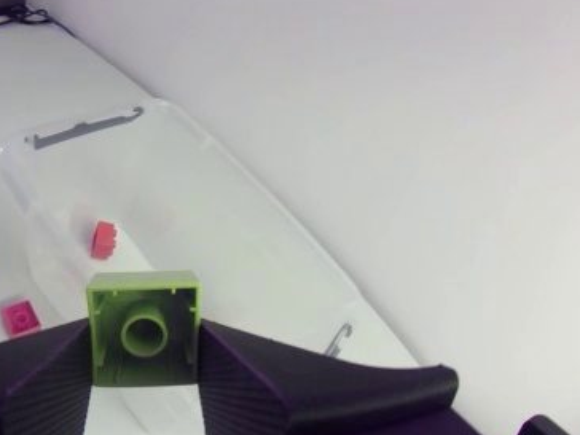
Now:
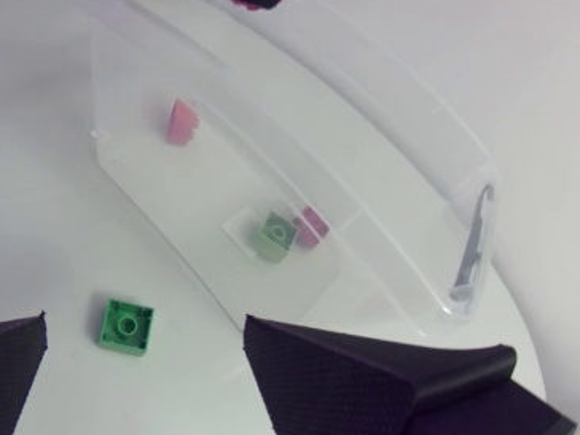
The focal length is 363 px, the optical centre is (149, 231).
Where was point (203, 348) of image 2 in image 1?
[106, 430]
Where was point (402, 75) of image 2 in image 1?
[286, 223]
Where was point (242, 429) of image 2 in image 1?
out of view
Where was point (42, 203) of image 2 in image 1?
out of view
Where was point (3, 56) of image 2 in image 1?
out of view
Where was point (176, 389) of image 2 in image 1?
out of view
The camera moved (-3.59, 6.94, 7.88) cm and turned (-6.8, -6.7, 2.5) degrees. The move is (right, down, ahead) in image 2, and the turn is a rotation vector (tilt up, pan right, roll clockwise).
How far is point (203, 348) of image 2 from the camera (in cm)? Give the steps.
In image 1: (106, 430)
Lens distortion: too large to triangulate
Estimated depth ≈ 25.8 cm
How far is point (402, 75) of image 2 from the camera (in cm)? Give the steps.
In image 1: (286, 223)
Lens distortion: too large to triangulate
Estimated depth ≈ 20.5 cm
